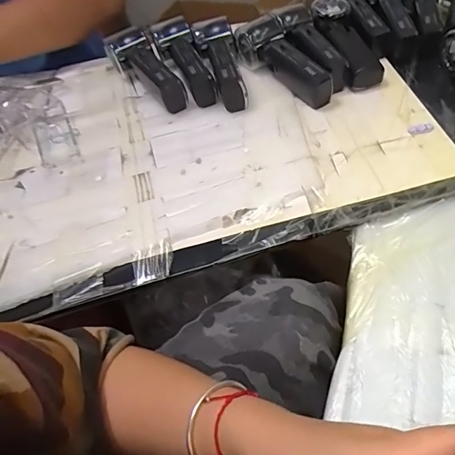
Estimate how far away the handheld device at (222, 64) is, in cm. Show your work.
Endpoints: (209, 18), (232, 112)
Actual size ≈ 12.7 cm
Size in the image = sqrt((232 - 209)^2 + (112 - 18)^2) = 97 px
Focal length ≈ 410 px
Distance = focal length * actual size / size in the image = 410 * 12.7 / 97 = 53.7 cm
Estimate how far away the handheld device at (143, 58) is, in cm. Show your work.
Endpoints: (118, 32), (178, 112)
Actual size ≈ 13.2 cm
Size in the image = sqrt((178 - 118)^2 + (112 - 32)^2) = 100 px
Distance = focal length * actual size / size in the image = 410 * 13.2 / 100 = 54.1 cm
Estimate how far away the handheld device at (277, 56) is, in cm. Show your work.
Endpoints: (245, 24), (324, 106)
Actual size ≈ 14.8 cm
Size in the image = sqrt((324 - 245)^2 + (106 - 24)^2) = 114 px
Distance = focal length * actual size / size in the image = 410 * 14.8 / 114 = 53.2 cm
